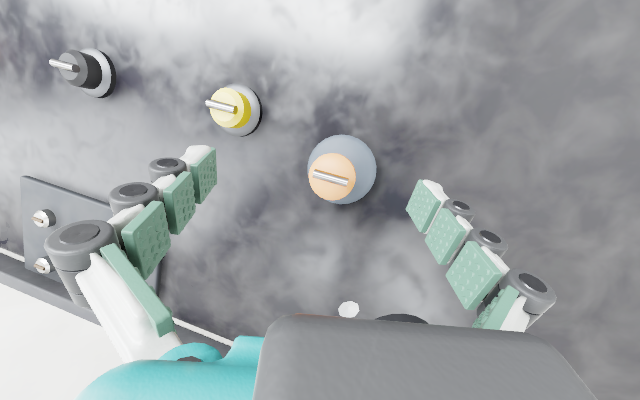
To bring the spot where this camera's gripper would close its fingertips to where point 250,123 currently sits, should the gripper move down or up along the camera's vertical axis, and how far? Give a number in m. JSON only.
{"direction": "up", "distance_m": 0.066}

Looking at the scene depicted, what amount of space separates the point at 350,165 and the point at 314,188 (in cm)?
3.2

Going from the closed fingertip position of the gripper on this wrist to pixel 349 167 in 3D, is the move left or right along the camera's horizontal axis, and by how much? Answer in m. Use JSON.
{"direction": "right", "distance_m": 0.022}

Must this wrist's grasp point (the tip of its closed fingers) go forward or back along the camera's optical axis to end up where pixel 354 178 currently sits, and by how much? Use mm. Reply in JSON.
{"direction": "forward", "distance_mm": 38}

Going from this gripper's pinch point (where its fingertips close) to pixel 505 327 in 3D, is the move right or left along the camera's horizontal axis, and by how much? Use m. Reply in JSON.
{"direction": "right", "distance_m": 0.053}

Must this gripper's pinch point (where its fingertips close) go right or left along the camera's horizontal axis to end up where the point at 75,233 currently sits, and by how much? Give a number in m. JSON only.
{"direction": "left", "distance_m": 0.067}

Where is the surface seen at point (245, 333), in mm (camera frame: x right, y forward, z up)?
(-95, 322, -170)

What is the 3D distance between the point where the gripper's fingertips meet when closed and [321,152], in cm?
10.1

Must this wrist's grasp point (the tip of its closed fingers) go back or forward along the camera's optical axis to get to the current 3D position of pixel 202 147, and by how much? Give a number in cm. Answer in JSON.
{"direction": "back", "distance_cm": 1.9}

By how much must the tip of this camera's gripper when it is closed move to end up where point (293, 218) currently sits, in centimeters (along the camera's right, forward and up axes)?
(-2.8, 12.7, -3.2)

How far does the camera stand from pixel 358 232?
264 mm

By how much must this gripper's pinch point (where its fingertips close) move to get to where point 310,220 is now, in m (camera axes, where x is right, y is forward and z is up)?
(-0.009, 0.123, -0.034)

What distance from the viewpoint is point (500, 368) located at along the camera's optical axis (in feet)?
0.076

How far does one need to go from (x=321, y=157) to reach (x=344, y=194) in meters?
0.033

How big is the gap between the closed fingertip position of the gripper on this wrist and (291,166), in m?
0.121

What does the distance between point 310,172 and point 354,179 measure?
0.111ft

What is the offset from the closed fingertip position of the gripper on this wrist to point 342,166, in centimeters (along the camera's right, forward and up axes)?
(1.7, 3.5, 1.3)

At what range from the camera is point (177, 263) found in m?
0.321

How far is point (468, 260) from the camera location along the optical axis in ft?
0.335

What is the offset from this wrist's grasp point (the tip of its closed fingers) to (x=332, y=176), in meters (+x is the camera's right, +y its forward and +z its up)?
(0.010, 0.034, 0.006)
